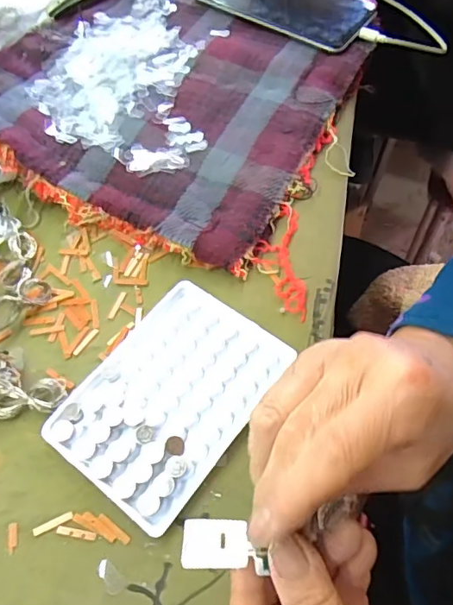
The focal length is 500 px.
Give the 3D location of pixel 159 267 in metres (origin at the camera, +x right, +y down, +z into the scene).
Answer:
(-0.047, -0.024, 0.355)

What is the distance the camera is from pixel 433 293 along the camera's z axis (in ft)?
0.92

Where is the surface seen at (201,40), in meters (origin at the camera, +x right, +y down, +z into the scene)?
(-0.023, -0.237, 0.458)

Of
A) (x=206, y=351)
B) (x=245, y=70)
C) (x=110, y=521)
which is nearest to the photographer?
(x=110, y=521)

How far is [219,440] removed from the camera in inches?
11.29

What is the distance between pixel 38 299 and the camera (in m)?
0.34

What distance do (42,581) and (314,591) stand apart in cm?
14.7

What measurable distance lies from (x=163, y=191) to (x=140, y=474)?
19.9 cm

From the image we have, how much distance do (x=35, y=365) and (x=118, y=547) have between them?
12.3 centimetres

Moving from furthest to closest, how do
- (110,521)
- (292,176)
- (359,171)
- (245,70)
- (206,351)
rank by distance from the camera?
(359,171) → (245,70) → (292,176) → (206,351) → (110,521)

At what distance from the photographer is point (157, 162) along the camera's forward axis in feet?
1.26

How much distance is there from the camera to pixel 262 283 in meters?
0.34

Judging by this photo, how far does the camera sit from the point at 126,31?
0.47 m

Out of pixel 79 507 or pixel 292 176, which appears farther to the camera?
pixel 292 176

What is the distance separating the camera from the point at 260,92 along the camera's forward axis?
0.42 meters

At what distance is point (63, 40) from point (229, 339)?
1.113 ft

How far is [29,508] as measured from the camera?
0.905 ft

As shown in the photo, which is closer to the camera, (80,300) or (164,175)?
(80,300)

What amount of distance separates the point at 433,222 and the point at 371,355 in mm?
860

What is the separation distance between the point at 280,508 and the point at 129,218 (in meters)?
0.24

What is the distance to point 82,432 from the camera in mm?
290

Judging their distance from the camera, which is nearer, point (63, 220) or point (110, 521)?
point (110, 521)

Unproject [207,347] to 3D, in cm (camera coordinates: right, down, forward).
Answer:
(-1.2, 2.8, 31.8)
